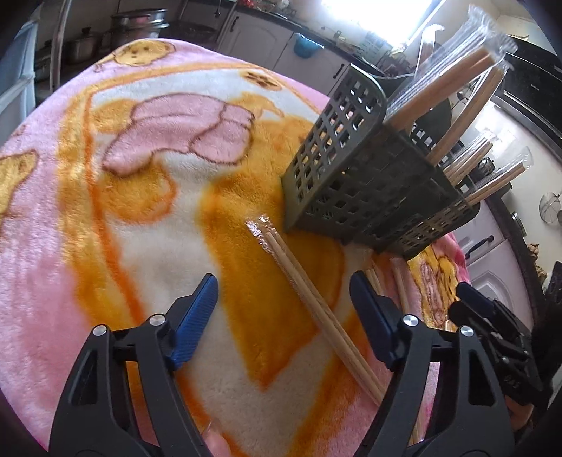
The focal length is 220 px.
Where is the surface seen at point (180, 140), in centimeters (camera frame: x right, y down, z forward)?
(-9.0, -7.5, 17.0)

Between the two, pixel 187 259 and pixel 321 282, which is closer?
pixel 187 259

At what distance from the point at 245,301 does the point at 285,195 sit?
0.10 metres

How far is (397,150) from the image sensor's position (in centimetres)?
10.9

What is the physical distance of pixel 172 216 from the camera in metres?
0.13

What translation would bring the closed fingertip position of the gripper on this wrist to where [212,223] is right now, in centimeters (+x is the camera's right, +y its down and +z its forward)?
(-4.6, -3.5, 1.1)

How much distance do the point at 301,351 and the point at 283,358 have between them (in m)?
0.01

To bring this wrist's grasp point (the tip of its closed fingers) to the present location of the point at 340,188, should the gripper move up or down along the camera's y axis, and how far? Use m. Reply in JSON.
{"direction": "up", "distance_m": 0.058}

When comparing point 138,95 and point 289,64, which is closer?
point 138,95

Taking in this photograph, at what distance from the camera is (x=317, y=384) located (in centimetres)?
10.8

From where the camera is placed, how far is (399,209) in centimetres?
15.9

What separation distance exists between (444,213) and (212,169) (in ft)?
0.70

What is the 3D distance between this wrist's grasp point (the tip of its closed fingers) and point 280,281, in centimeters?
1.1

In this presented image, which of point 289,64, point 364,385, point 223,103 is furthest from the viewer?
point 289,64

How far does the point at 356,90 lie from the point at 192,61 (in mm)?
355

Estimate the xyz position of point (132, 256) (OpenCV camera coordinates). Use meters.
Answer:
(-0.086, 0.019, 0.104)

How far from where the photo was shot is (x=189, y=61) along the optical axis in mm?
292

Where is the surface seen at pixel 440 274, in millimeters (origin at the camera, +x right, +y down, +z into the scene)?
(250, 79, 264)

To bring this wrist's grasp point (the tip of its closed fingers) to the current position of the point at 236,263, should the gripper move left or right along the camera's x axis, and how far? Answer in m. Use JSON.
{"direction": "left", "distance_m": 0.028}

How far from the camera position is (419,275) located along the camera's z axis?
230 millimetres

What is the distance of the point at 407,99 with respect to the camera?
0.08 metres

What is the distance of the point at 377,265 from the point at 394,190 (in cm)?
8.8

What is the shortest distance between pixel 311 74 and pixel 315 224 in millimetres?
1404

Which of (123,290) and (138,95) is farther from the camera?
(138,95)

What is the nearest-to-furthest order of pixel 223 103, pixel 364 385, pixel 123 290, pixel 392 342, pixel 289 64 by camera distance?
pixel 392 342, pixel 123 290, pixel 364 385, pixel 223 103, pixel 289 64

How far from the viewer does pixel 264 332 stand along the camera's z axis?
4.58 inches

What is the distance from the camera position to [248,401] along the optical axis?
0.09 m
